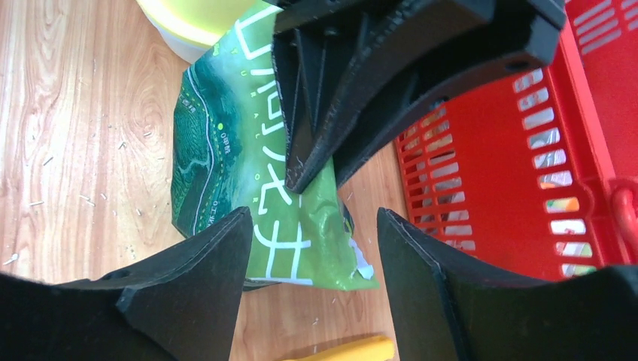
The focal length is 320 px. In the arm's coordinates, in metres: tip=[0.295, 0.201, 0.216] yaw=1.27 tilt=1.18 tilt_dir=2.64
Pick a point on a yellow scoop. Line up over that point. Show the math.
Yellow scoop: pixel (378, 344)
Where the gripper would land: (289, 222)
Offset right in the picture ~ 0.161 m
Offset up in the picture ~ -0.103 m
Picture right, in the arm's axes = (cos(yaw), sin(yaw)) = (cos(1.27), sin(1.27)) = (0.296, 0.955)
Picture up, in the arm's axes = (-sin(yaw), cos(yaw)) = (-0.955, 0.296)
Move = offset right * picture right + offset up * picture up = 0.161 * (0.296, 0.955) + (-0.103) * (-0.955, 0.296) = (0.146, 0.123) m
Target = tip + move = (0.295, 0.201) + (0.146, 0.123) = (0.441, 0.324) m
Distance to move = sqrt(0.146**2 + 0.123**2) = 0.191 m
Lined up to begin with (within 0.02 m)? 0.191 >= 0.02, so no
